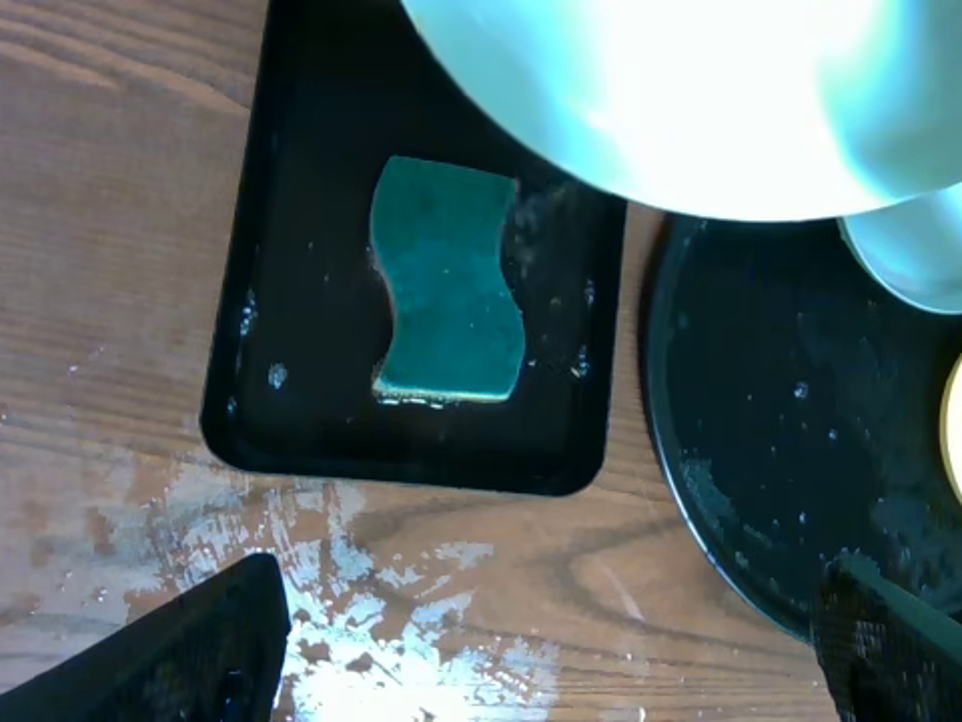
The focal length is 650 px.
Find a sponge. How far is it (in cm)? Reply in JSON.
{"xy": [441, 203], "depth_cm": 32.9}
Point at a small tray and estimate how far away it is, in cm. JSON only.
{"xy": [361, 103], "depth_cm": 33.9}
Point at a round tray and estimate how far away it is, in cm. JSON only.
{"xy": [798, 364], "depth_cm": 40.2}
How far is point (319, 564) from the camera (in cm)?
32.2
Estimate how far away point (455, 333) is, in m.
0.33
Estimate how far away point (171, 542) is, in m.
0.31
